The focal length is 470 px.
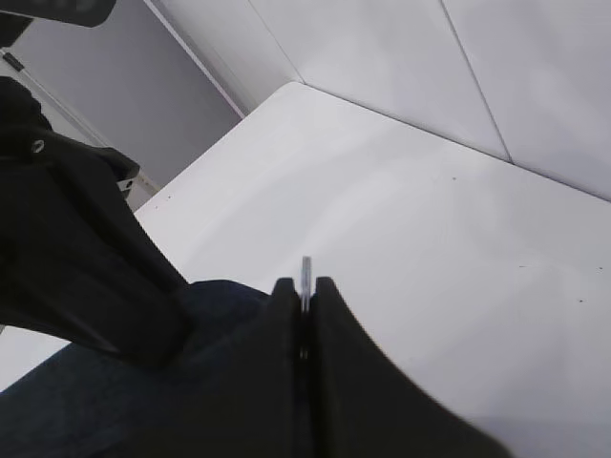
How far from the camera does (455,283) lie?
32.2cm

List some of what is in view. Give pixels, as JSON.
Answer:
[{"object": "ring", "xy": [305, 271]}]

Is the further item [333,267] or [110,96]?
[110,96]

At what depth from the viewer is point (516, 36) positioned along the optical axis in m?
0.26

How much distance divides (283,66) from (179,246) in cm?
30.0

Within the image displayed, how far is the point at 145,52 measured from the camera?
3.905 ft

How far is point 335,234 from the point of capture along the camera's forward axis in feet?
1.41

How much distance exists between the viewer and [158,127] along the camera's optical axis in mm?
1277

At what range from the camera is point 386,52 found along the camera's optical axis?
1.310 ft

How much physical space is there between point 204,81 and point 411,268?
107.1 centimetres

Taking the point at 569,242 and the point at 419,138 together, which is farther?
the point at 419,138

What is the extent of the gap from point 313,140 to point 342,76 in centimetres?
8.4

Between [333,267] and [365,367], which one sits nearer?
[365,367]

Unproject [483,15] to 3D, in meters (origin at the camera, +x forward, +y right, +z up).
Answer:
(0.266, 0.099, 0.110)

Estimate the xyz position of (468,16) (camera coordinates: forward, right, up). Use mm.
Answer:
(278, 94, 115)

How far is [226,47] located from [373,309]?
683 mm

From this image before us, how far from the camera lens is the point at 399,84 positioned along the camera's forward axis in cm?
42.3

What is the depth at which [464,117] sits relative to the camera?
37.3 centimetres
